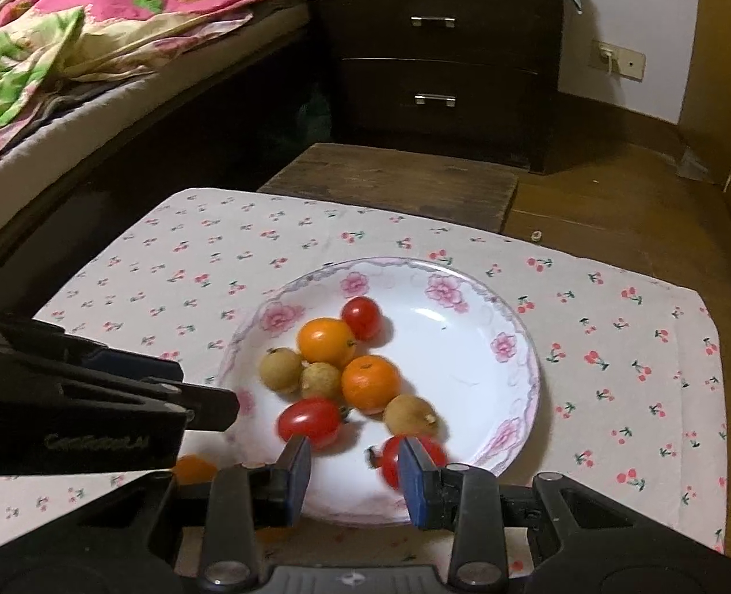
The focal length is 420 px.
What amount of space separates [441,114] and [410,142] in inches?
4.50

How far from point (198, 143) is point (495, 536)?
0.700m

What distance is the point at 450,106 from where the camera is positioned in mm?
929

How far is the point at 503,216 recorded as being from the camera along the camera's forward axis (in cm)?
41.7

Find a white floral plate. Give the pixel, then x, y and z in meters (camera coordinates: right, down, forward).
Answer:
(444,343), at (0.052, 0.030, 0.278)

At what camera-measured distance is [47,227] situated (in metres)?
0.384

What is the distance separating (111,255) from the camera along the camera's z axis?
40.4cm

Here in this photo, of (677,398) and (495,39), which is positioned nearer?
(677,398)

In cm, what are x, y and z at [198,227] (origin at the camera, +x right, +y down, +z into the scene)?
(-17.3, -7.6, 42.4)

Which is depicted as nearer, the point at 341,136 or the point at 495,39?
the point at 495,39

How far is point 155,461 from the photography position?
0.362 ft

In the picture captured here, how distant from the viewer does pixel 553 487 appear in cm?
8.0

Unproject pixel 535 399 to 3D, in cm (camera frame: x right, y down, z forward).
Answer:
(9.0, 5.2, 21.0)

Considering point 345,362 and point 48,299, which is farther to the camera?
point 48,299

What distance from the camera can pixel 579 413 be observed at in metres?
0.237

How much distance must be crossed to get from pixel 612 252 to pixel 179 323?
800mm

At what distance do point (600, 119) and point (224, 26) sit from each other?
3.636 feet

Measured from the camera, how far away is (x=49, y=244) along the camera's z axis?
390 mm

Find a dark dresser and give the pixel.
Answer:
(440, 61)

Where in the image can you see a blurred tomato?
[390, 460]
